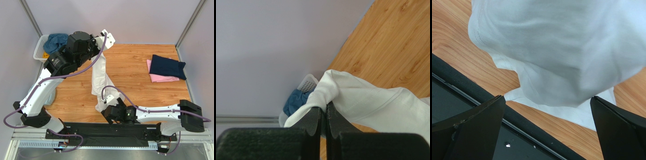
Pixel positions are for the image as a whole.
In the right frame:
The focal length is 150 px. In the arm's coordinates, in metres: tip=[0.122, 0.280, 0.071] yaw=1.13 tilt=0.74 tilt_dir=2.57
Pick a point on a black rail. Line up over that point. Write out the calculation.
Black rail: pixel (442, 94)
Where the gripper would land: (542, 89)
Gap right in the picture ≈ -0.130 m
Gap up in the picture ≈ -0.002 m
Picture right, in the arm's axes = (cos(yaw), sin(yaw)) = (cos(1.13), sin(1.13)) = (0.427, 0.904)
Picture up, in the arm's axes = (-sin(yaw), cos(yaw)) = (-0.904, 0.427)
Move = gap right × picture right + gap up × picture up = -0.130 × (0.427, 0.904) + (-0.002) × (-0.904, 0.427) = (-0.054, -0.118) m
New position = tip + move = (0.122, 0.280) + (-0.054, -0.118) = (0.068, 0.162) m
Length of the move = √((-0.054)² + (-0.118)²) = 0.130 m
Lined up already (within 0.02 m)? 0.130 ≥ 0.02, so no
